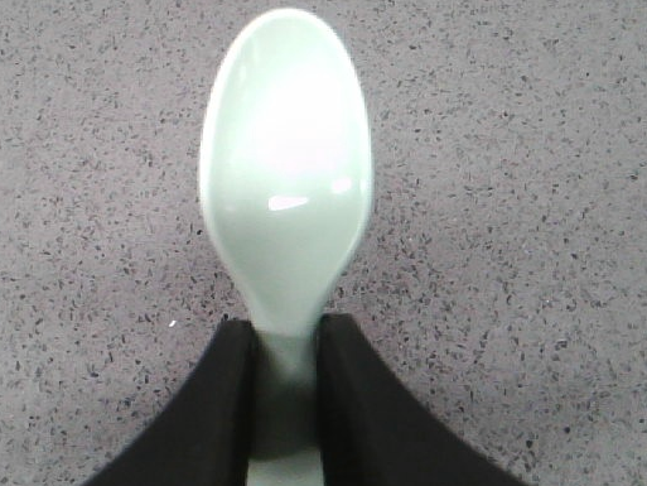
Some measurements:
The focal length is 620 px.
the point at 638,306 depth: 27.0 centimeters.
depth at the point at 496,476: 7.3 centimeters.
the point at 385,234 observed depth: 27.4 centimeters.
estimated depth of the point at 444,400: 25.7 centimeters.
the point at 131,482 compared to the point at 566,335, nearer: The point at 131,482.
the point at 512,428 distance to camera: 25.6 centimeters.
